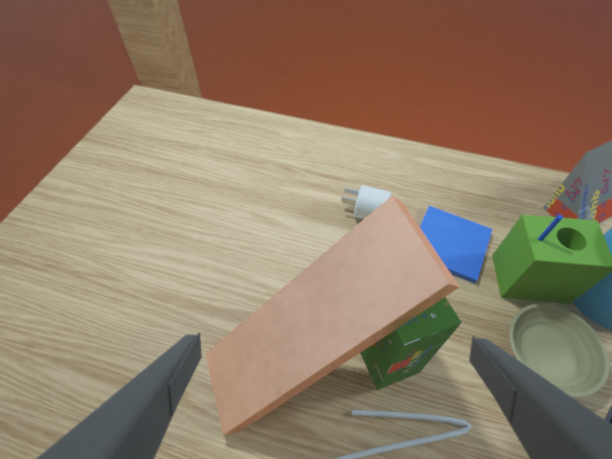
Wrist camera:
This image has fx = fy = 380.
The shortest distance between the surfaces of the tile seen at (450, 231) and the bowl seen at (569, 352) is 4.4 cm.
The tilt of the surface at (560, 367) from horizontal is 0°.
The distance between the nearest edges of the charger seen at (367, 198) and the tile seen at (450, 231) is 3.6 cm.
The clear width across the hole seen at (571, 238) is 2.4 cm.
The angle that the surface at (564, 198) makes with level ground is 90°.
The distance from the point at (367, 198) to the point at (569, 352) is 22.3 cm.
